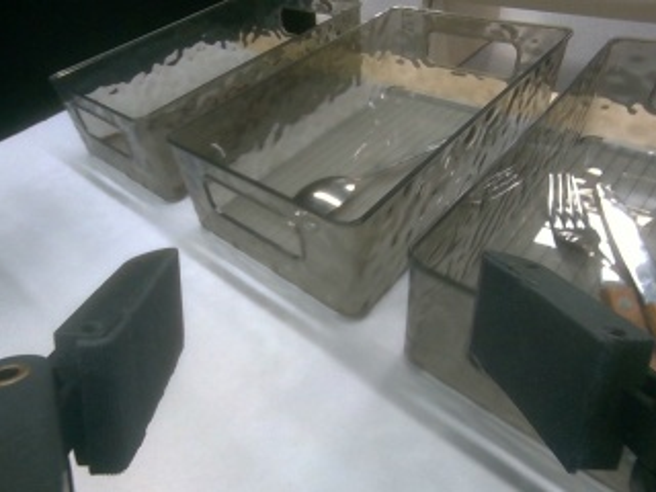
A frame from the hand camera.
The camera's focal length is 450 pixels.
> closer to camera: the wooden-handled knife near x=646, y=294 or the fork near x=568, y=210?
The wooden-handled knife
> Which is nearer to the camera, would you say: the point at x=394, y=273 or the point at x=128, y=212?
The point at x=394, y=273
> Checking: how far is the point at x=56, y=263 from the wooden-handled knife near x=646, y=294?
14.8 inches
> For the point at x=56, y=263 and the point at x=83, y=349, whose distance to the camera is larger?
The point at x=56, y=263
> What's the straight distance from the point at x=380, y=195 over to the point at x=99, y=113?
8.9 inches
